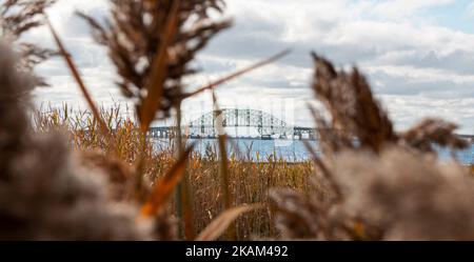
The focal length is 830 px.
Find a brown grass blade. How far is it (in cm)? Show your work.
Location: (223, 163)
Opposite edges: (213, 89), (232, 239)
Apparent span = √((232 - 213)² + (239 - 89)²) = 151 px
Actual span ≈ 40.0 cm
Depth = focal length · actual span / apparent span = 830 · 40.0 / 151 = 219.9 cm
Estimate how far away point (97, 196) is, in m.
1.762
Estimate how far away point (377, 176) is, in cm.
178.1
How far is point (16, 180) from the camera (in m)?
1.748
